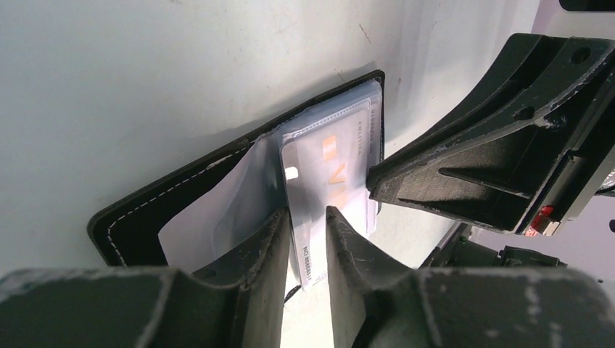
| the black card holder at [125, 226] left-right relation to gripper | left |
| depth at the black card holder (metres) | 0.094 |
